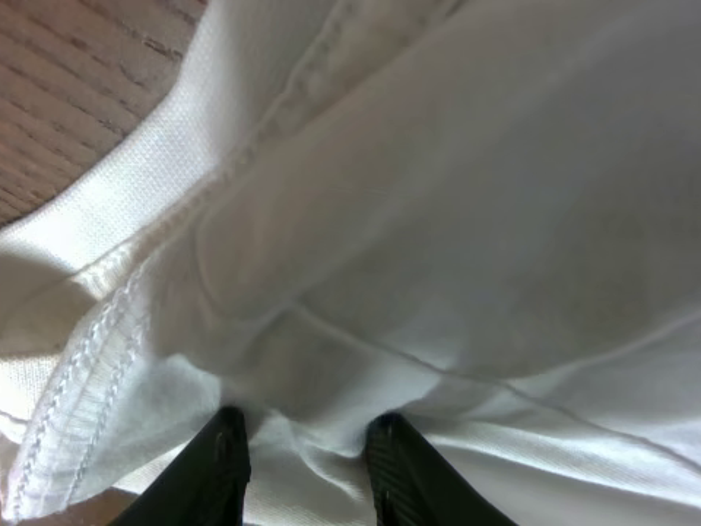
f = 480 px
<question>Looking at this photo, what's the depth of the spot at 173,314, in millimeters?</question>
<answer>73 mm.</answer>
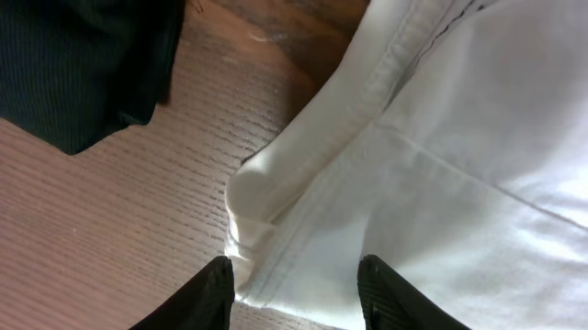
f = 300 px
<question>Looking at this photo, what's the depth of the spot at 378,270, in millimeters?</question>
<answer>80 mm.</answer>
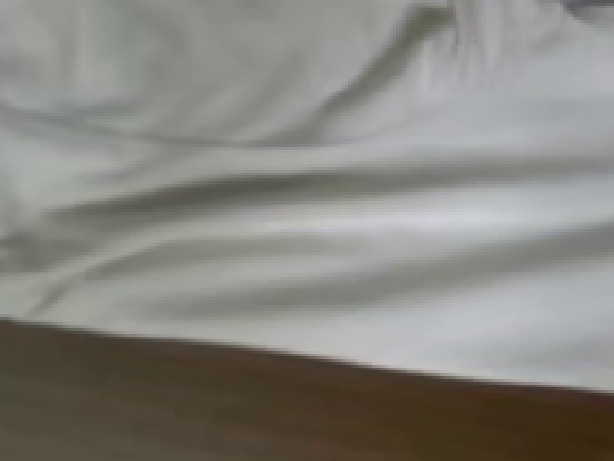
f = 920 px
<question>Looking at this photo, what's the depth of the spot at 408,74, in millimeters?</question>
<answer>301 mm.</answer>
